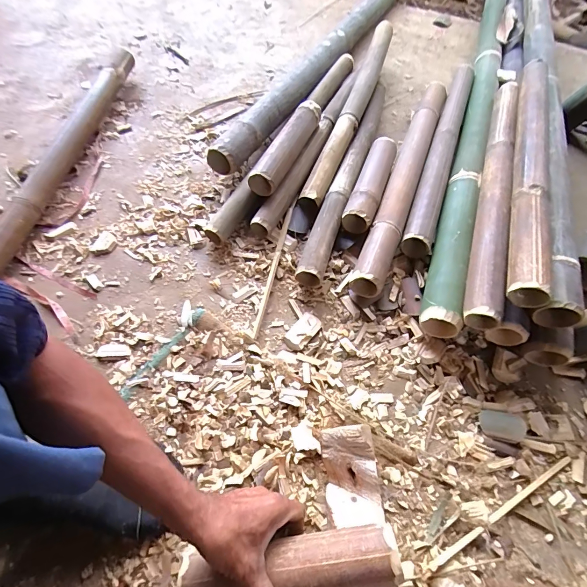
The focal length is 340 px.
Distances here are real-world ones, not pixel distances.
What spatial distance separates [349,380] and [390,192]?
0.371 metres

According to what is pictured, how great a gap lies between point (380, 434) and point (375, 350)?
133 millimetres

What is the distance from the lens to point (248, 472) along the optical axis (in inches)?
18.63

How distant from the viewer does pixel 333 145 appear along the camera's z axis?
0.730m

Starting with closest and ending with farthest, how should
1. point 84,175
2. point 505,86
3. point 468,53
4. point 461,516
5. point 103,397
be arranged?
point 103,397, point 461,516, point 84,175, point 505,86, point 468,53

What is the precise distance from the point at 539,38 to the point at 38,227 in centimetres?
126.0

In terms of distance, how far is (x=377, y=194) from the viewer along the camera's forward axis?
2.204 feet

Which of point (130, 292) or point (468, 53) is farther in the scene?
point (468, 53)

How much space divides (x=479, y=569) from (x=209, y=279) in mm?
575

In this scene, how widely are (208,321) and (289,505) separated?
301 mm

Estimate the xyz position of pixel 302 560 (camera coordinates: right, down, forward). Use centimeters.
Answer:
(1.0, 28.6, 36.9)

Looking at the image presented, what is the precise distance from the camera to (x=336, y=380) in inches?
21.83

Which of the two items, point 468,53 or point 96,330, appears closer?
point 96,330

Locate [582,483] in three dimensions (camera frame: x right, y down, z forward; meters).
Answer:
(0.417, 0.275, 0.497)

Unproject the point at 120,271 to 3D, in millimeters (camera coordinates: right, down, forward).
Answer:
(-313, -40, 621)

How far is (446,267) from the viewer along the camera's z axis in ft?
1.924

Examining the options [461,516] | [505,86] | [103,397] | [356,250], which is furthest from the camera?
[505,86]

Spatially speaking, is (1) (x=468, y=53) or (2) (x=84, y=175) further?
(1) (x=468, y=53)

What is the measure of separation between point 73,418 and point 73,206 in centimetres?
52.0

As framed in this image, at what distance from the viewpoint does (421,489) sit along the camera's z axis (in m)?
0.479

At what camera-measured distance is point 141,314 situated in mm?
586

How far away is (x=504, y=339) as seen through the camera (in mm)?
553

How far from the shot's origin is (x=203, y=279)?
62.8cm
